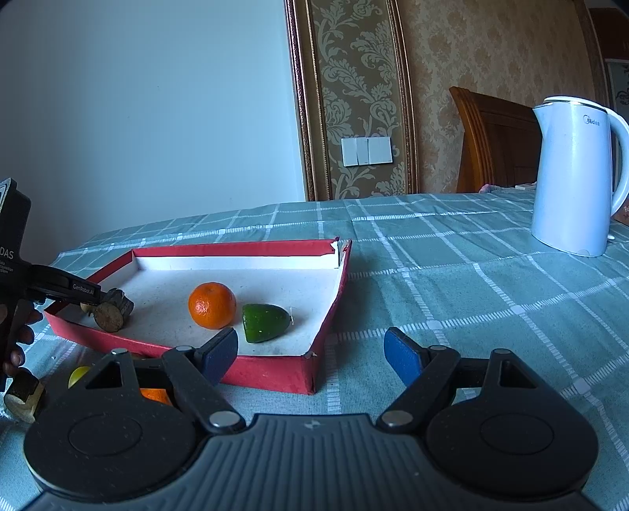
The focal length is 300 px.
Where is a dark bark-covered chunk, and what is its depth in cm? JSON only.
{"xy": [114, 310], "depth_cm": 24.4}
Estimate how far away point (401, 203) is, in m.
0.607
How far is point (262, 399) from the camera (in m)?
0.178
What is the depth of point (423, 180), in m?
1.043
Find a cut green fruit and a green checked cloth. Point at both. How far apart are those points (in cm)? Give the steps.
Cut green fruit: at (263, 322), depth ≈ 22.5 cm
Green checked cloth: at (471, 294), depth ≈ 26.3 cm
Offset in the image plane ≈ 19.8 cm
Depth offset = 26.3 - 22.5 = 3.8 cm
Straight-line distance = √(offset in the image plane² + depth offset²) = √(19.8² + 3.8²) = 20.2 cm
